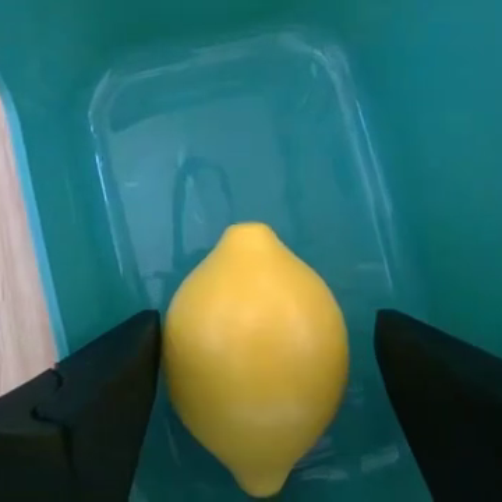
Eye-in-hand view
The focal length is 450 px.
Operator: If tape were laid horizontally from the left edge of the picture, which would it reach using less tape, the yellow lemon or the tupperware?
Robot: The yellow lemon
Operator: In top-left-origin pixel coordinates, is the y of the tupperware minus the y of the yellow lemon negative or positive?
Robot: Negative
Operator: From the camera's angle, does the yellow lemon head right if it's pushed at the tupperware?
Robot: Yes
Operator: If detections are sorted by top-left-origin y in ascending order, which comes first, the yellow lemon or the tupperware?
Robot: The tupperware
